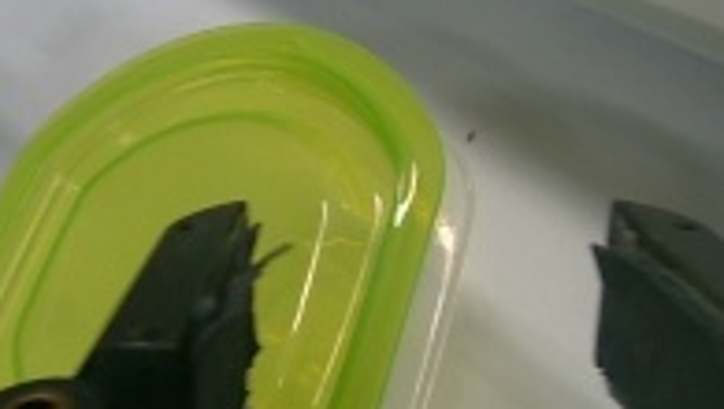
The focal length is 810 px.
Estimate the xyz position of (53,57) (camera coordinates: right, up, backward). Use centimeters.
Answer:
(-11.6, 5.5, -30.4)

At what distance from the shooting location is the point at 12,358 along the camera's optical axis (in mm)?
150

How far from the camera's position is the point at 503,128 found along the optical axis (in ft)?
0.65

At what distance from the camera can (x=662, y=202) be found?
17.1 cm

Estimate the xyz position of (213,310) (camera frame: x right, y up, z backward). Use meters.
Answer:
(-0.014, -0.010, -0.079)

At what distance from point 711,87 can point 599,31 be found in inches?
1.27

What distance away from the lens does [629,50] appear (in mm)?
192

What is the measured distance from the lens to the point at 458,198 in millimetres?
194

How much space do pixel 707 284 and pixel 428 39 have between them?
15.4cm

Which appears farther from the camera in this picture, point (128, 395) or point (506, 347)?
point (506, 347)

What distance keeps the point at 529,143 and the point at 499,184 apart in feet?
0.04

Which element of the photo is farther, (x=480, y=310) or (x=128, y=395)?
(x=480, y=310)

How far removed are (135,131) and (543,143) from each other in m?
0.09

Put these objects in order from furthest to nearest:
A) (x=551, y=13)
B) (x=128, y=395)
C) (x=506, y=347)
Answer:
(x=551, y=13)
(x=506, y=347)
(x=128, y=395)

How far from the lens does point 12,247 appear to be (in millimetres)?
161

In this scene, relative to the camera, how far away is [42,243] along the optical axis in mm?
162

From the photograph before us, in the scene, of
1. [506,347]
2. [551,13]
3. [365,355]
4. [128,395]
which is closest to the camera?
[128,395]

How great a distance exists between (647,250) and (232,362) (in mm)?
48

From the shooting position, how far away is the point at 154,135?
0.542ft

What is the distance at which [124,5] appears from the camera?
0.30m

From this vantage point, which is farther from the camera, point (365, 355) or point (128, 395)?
point (365, 355)

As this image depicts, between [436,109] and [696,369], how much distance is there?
0.456 feet

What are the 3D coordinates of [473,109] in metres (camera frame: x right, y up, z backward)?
(0.028, 0.024, -0.205)
